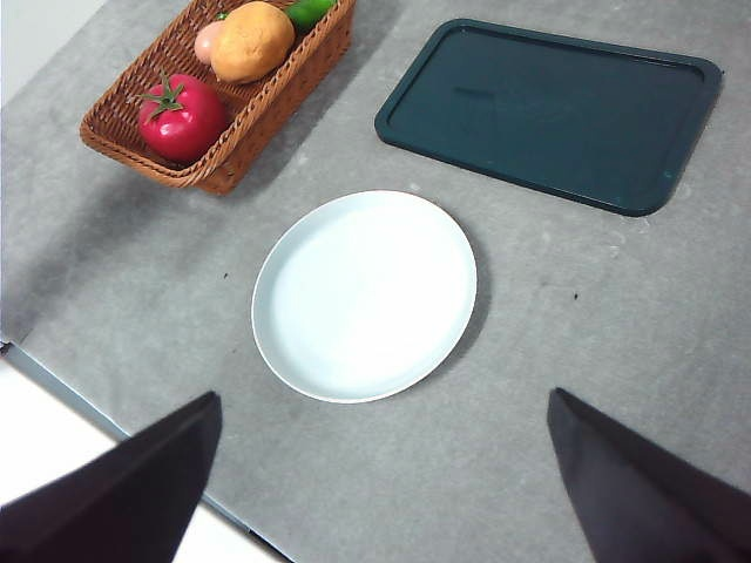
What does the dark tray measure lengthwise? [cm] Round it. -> I make the dark tray about 27 cm.
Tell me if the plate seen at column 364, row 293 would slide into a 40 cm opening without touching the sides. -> Yes
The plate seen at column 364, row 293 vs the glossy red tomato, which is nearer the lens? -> The plate, I think.
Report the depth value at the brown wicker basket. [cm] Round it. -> About 48 cm.
